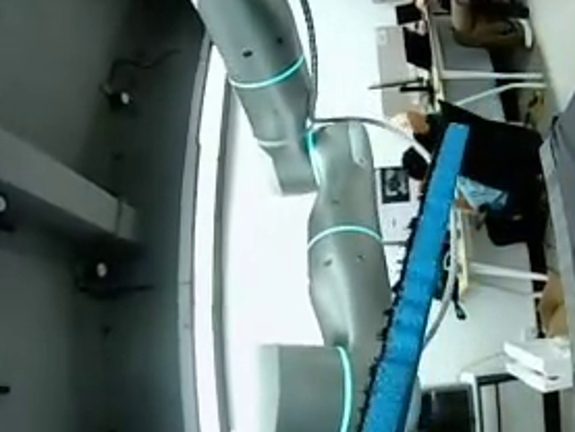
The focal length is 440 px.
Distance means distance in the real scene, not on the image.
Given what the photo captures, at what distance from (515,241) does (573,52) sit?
129.1 cm

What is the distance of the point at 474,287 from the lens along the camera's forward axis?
9.168ft

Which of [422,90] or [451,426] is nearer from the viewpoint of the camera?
[451,426]

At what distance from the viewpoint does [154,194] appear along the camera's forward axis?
11.265 ft

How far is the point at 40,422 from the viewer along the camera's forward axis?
2.26 meters

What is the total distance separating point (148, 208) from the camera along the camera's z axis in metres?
3.40

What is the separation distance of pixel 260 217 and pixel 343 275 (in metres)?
3.00

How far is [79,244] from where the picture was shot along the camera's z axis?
9.807 ft

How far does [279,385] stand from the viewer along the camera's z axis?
0.36m

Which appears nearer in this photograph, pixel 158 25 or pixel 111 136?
pixel 111 136

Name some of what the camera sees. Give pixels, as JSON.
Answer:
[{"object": "insole", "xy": [374, 410]}]

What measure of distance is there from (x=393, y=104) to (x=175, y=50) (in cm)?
211.3

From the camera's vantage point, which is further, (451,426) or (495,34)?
(495,34)

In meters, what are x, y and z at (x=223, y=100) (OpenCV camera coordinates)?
(-0.574, -0.994, 3.667)

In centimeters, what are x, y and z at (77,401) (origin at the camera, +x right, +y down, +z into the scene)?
(-155.7, 118.3, 267.1)

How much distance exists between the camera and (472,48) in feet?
10.31

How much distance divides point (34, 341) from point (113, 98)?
6.805 ft

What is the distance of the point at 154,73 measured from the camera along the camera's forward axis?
3.84 m
